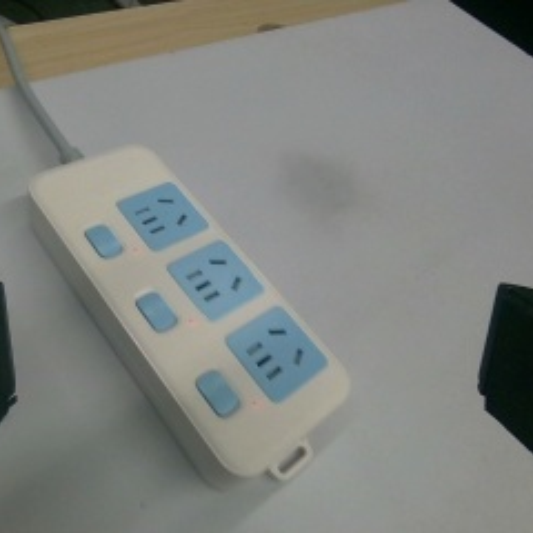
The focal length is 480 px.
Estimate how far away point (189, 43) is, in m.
0.38
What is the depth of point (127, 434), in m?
0.20
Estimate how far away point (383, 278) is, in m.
0.28
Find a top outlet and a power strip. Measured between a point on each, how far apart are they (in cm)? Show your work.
Top outlet: at (165, 216), depth ≈ 23.1 cm
Power strip: at (238, 376), depth ≈ 19.2 cm
Gap across the image ≈ 7.5 cm
Depth gap = 23.1 - 19.2 = 3.9 cm
Total distance = √(gap across the image² + depth gap²) = √(7.5² + 3.9²) = 8.5 cm
